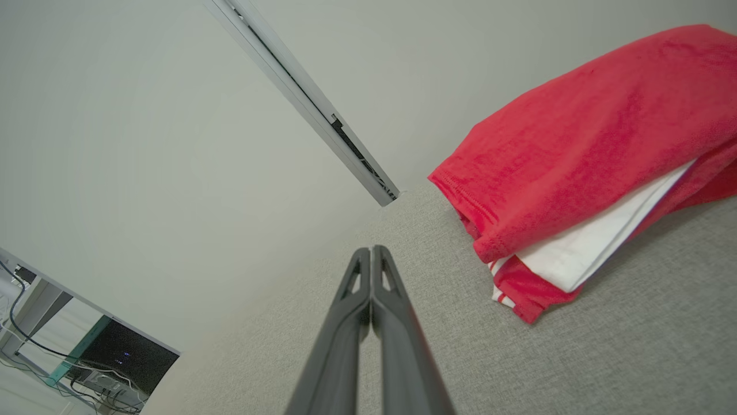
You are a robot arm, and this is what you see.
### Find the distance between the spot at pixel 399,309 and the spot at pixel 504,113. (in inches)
9 inches

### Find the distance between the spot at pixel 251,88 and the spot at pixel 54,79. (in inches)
17 inches

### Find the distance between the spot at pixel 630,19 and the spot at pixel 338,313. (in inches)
34 inches

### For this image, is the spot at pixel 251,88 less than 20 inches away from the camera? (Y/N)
N

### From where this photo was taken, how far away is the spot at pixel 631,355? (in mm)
138 millimeters

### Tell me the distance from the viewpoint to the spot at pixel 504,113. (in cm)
24 centimeters

